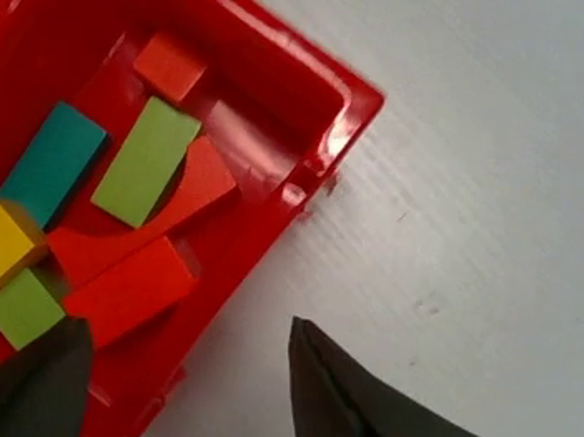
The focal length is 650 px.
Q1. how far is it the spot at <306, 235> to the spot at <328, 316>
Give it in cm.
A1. Approximately 3.5 centimeters.

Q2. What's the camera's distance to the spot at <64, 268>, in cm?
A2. The spot at <64, 268> sits about 24.3 centimeters away.

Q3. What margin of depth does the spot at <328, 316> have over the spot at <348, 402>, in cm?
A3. 17.3 centimeters behind.

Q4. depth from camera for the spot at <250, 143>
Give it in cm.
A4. Its depth is about 27.0 centimeters.

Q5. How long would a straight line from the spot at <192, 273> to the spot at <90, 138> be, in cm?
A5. I'd say 6.8 centimeters.

